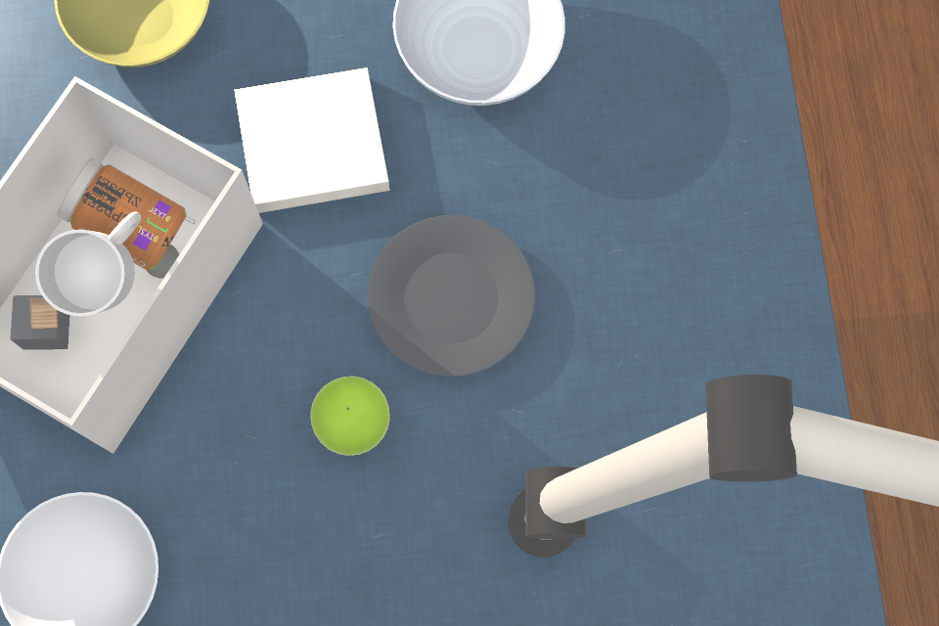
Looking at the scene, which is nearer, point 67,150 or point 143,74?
point 67,150

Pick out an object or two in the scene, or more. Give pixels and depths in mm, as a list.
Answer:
- bowl [78, 564]: 1423 mm
- cube [42, 314]: 1410 mm

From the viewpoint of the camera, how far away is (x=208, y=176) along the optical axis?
144.1 centimetres

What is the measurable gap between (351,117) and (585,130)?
0.268 m

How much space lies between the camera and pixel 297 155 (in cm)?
151.7

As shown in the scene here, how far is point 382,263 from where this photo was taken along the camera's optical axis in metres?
1.502

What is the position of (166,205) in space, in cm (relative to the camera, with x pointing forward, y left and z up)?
(141.5, 31.4, 11.1)

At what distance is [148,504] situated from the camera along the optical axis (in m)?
1.445

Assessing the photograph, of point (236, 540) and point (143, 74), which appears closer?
point (236, 540)

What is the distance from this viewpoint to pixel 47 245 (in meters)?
1.294

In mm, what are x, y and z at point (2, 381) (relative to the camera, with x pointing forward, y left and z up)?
(1303, 447, -66)

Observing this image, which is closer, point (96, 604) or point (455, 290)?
point (96, 604)

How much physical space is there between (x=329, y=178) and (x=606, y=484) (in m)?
0.569

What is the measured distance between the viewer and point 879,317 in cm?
214.7

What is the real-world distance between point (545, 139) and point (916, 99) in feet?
3.132

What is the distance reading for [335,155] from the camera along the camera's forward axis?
151.8cm

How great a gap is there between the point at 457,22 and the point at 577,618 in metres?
0.692

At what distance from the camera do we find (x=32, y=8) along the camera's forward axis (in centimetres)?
158.9
